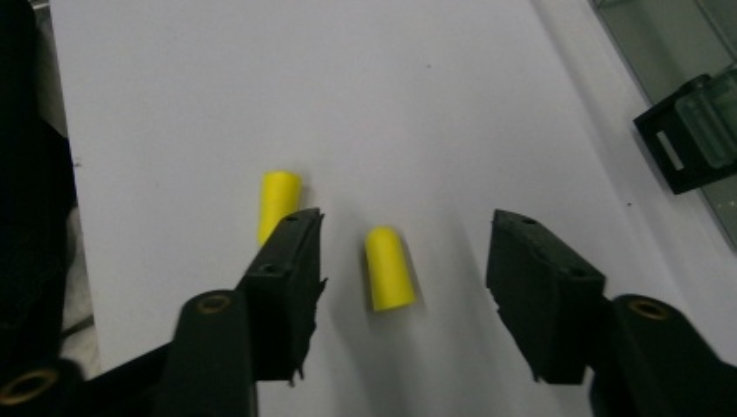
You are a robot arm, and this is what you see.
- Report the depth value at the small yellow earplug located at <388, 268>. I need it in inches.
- 4.3in
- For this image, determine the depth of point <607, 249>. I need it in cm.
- 11.6cm
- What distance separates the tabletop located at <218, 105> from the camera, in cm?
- 13.6cm
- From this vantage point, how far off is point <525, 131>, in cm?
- 12.7cm
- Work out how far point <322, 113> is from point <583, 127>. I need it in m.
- 0.089m
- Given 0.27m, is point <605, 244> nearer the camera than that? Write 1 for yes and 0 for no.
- 1
